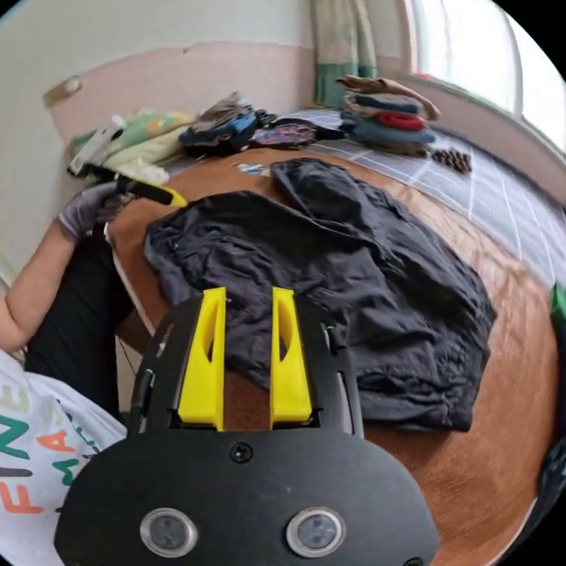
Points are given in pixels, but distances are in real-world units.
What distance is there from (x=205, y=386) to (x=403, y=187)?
78.4 centimetres

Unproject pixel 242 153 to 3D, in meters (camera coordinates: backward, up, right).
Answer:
(-0.786, 0.553, -0.160)

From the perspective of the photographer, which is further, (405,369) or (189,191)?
(189,191)

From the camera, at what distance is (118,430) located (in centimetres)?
25.2

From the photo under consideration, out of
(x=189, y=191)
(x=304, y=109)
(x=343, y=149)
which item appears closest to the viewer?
(x=189, y=191)

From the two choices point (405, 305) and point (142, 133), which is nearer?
point (405, 305)

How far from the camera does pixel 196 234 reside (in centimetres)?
41.2

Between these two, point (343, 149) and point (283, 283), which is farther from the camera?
point (343, 149)

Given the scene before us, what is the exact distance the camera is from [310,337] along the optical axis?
87 millimetres

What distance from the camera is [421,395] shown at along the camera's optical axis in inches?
8.42

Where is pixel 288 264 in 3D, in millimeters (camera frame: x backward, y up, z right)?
(-347, 31, 10)

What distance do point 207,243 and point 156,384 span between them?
14.27 inches

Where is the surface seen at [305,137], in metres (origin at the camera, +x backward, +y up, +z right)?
(-0.847, 0.677, 0.124)

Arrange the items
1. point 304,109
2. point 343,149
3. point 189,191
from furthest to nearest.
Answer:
point 304,109 > point 343,149 > point 189,191

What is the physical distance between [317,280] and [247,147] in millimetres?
828

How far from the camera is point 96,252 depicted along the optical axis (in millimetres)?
384

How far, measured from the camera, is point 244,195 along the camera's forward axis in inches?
16.40

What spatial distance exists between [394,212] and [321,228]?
238 mm

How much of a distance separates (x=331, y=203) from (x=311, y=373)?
428 millimetres

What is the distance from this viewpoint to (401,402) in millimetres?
213

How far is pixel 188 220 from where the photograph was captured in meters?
0.43

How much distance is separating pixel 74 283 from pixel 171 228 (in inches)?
10.64

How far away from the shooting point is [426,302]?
30.1 cm
